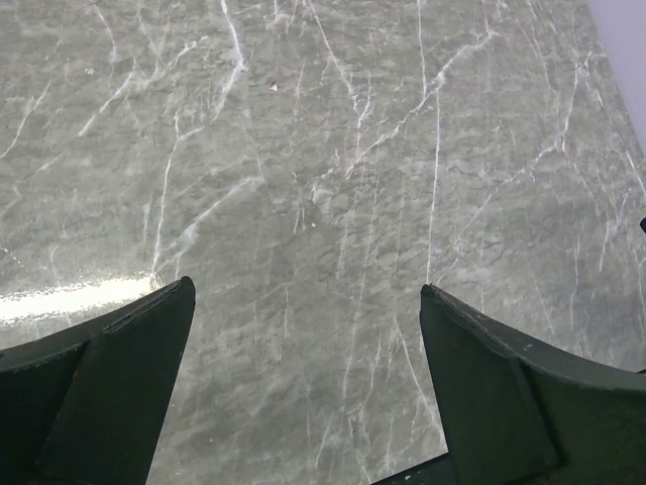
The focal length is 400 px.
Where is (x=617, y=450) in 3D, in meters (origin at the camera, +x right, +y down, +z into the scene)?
(0.041, 0.028, 0.054)

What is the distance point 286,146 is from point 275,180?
0.042 meters

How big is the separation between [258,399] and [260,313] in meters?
0.076

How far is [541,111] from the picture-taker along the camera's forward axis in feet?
1.878

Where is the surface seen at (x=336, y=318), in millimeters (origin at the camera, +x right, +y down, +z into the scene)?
(15, 73, 394)

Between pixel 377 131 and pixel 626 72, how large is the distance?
1.686 ft

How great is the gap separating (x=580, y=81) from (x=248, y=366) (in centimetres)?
66.2

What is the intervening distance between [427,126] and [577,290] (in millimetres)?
292

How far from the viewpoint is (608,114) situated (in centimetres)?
62.7

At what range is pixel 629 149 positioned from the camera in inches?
24.58

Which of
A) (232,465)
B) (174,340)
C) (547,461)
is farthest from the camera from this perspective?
(232,465)

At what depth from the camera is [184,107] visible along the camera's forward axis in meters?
0.390

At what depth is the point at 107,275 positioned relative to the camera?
334 mm

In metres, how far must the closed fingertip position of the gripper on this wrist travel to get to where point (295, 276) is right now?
0.241

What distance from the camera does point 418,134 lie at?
0.482 metres

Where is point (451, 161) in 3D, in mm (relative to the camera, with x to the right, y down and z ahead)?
(162, -105, 491)

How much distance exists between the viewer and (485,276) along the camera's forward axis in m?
0.468

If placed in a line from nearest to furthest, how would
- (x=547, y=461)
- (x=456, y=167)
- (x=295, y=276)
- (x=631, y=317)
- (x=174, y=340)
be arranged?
1. (x=547, y=461)
2. (x=174, y=340)
3. (x=295, y=276)
4. (x=456, y=167)
5. (x=631, y=317)

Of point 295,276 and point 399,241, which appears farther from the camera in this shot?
point 399,241

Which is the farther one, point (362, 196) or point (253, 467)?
point (362, 196)

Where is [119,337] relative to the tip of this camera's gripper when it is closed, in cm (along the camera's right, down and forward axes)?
(-4.3, 0.5, -5.4)

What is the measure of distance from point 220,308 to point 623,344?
52.5 centimetres

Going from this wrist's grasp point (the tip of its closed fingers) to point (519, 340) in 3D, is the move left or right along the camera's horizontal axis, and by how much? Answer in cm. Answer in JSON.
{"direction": "right", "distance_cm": 5.3}

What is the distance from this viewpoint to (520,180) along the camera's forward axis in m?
0.524

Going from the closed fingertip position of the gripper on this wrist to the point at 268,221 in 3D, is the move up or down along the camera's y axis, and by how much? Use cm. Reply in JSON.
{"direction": "up", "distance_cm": 4.1}

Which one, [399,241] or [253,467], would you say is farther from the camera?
[399,241]

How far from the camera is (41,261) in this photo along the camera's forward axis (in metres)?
0.320
